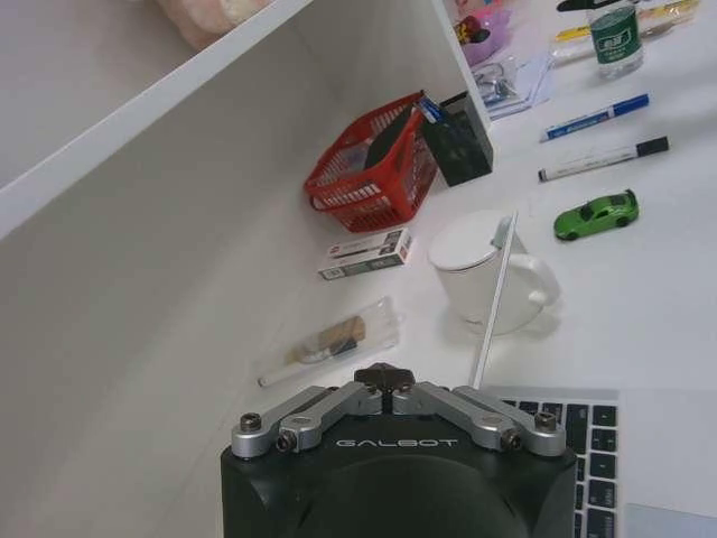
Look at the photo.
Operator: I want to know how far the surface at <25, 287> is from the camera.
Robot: 42.3cm
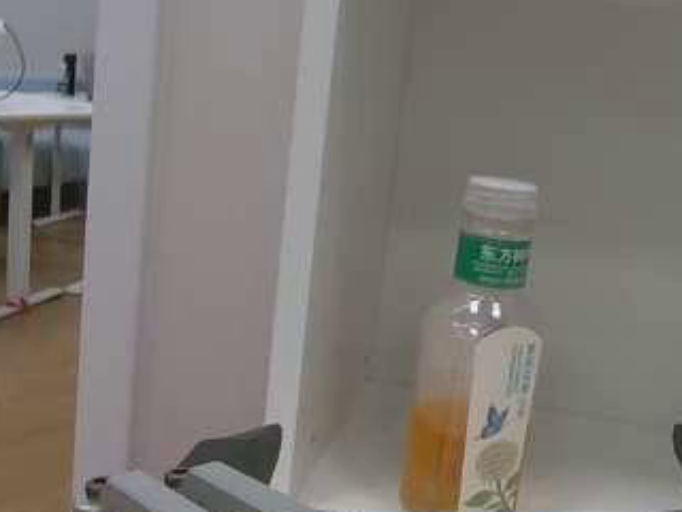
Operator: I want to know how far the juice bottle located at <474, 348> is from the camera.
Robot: 44.5cm
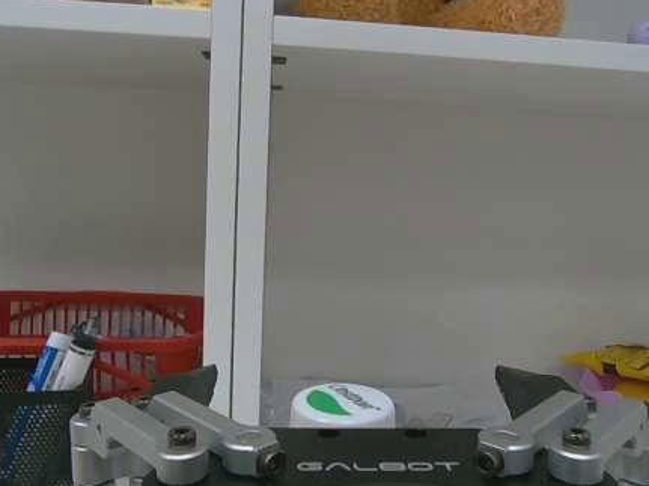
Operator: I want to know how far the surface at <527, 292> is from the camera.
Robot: 65.4cm
